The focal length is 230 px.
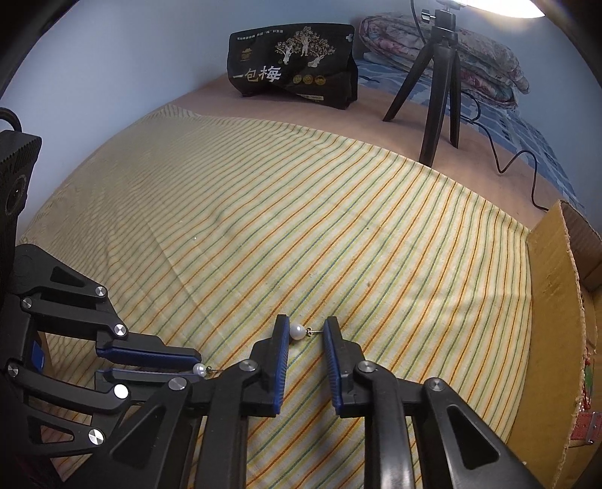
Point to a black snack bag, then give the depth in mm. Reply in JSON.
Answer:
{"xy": [294, 64], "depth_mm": 263}

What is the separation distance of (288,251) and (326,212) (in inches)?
1.76

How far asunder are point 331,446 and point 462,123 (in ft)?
1.676

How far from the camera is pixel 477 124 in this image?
35.8cm

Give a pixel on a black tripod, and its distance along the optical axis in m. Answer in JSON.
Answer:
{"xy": [438, 87], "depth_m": 0.161}

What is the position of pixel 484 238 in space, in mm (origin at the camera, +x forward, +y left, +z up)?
(152, -154, 19)

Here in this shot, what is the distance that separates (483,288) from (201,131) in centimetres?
36.0

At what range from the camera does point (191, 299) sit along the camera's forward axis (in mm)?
133

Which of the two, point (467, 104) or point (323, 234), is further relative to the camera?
point (467, 104)

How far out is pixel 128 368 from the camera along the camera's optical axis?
10.7cm

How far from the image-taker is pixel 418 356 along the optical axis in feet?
0.359

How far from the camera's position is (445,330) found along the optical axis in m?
0.115

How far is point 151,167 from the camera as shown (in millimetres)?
223

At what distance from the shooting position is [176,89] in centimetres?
39.0

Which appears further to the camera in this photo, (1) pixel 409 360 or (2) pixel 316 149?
(2) pixel 316 149

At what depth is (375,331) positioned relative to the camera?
0.391 ft

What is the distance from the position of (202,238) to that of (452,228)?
19.5 cm

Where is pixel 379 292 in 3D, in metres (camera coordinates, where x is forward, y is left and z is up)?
(0.132, -0.045, -0.019)

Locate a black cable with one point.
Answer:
(511, 158)

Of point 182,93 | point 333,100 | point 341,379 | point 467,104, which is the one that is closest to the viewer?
point 341,379
